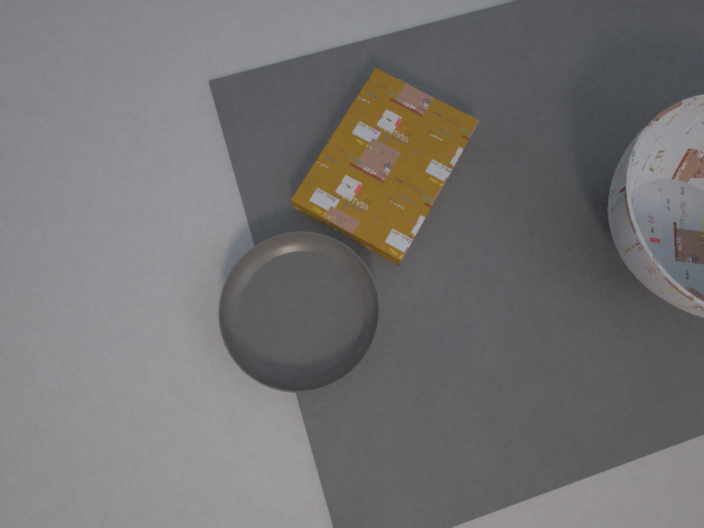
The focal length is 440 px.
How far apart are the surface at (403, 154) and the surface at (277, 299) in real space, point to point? 146 mm
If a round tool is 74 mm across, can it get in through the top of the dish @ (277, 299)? Yes
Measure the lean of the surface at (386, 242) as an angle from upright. 90 deg
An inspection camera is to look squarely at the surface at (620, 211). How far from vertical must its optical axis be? 82 deg
